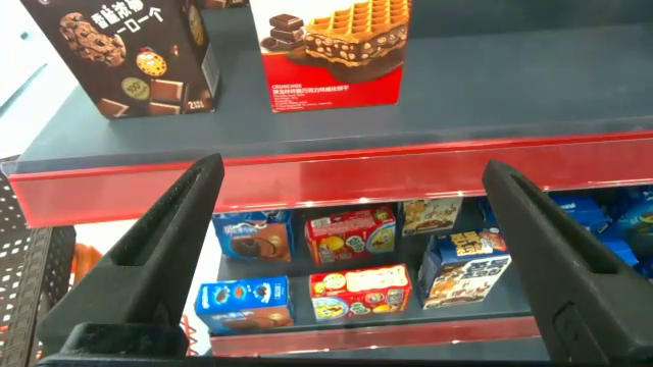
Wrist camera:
> I need to know: is the wafer box at (331, 51) nearer the camera than pixel (107, 278) is? Reply YES or NO.
NO.
> Which is nearer to the camera, would you say: pixel (554, 231) or pixel (382, 87)?
Pixel (554, 231).
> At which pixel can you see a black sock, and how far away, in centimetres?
I can't tell, because I don't see any black sock.
